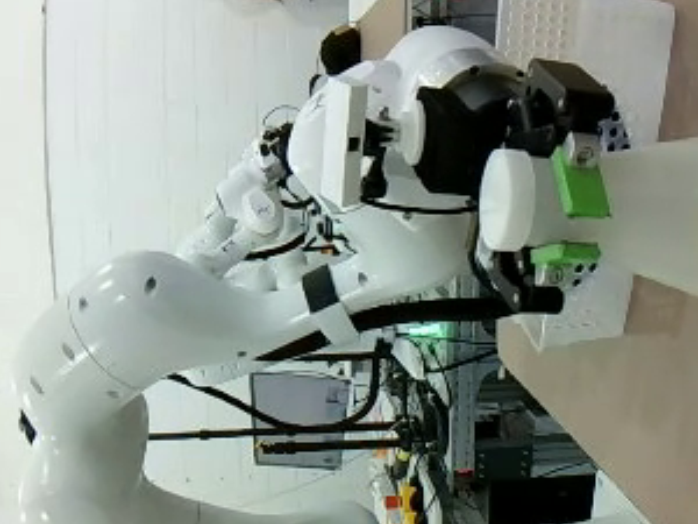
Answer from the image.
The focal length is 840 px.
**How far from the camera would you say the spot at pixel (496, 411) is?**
212.6 cm

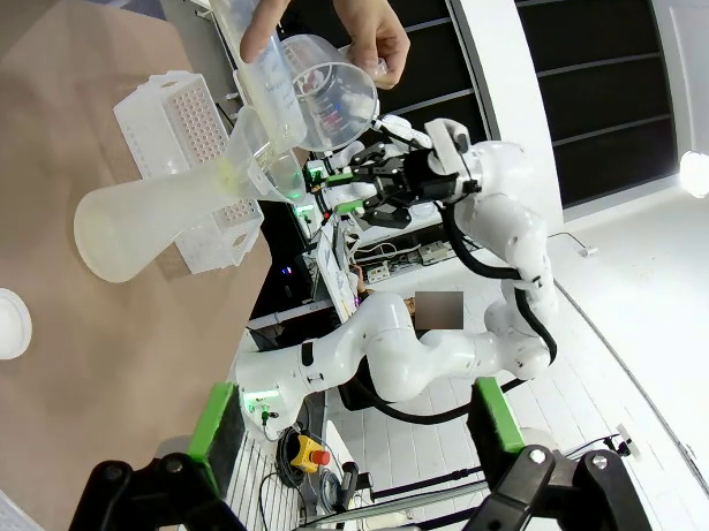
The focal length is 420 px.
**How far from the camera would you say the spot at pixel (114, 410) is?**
33.4 cm

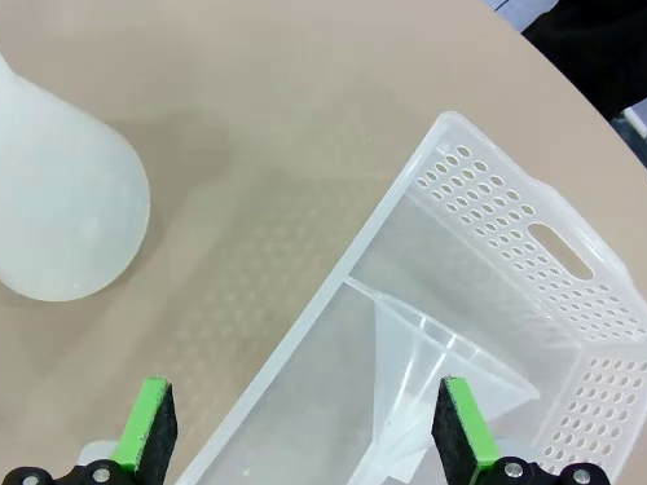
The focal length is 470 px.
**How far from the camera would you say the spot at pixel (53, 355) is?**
22.9 cm

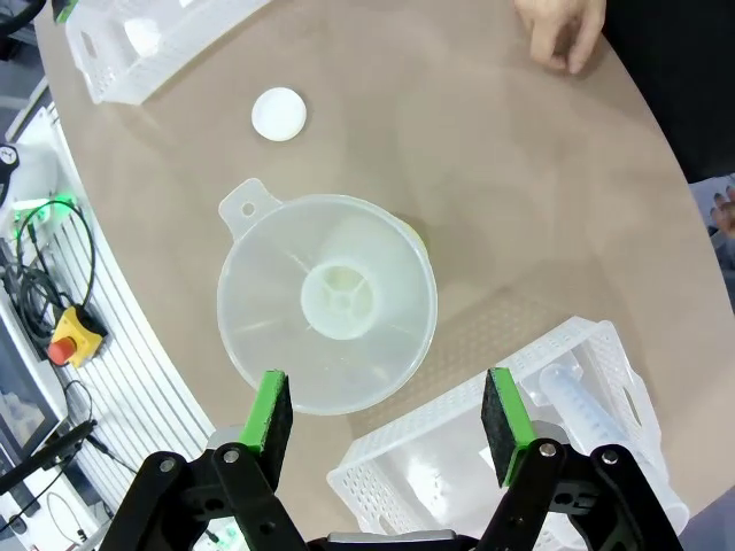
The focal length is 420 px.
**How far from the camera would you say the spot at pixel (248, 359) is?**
18.9 cm

